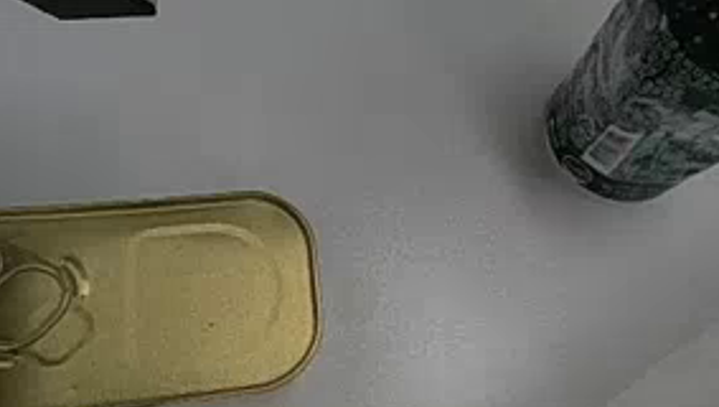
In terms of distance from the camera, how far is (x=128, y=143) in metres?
0.22

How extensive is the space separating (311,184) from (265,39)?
70 mm

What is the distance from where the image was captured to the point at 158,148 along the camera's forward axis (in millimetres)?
220

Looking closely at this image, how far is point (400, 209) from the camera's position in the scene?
0.22 metres

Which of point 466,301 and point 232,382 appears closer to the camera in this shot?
point 232,382

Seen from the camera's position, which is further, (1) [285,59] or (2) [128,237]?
(1) [285,59]

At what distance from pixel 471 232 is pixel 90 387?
14.0 centimetres

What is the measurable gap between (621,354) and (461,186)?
0.09 metres

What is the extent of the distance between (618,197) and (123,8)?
194mm

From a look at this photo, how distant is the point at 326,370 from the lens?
0.642 feet

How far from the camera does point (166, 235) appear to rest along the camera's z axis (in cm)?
15.4

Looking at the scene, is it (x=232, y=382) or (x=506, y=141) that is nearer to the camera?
(x=232, y=382)

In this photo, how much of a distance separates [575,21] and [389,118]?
115 millimetres

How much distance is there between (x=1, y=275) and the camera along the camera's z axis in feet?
0.48

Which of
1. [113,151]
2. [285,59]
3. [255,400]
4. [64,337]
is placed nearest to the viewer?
[64,337]

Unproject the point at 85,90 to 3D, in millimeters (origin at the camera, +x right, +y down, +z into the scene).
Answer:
(-105, -44, 226)

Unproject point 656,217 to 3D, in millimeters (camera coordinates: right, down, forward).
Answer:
(132, 6, 232)

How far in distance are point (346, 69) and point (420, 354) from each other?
0.12 m

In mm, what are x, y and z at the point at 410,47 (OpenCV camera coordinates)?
(24, -71, 251)

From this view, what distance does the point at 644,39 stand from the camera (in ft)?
0.55

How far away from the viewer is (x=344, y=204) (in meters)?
0.22

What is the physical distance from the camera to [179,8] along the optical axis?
24.5 cm

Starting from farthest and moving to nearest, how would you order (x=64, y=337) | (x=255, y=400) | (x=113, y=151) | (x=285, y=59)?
(x=285, y=59)
(x=113, y=151)
(x=255, y=400)
(x=64, y=337)
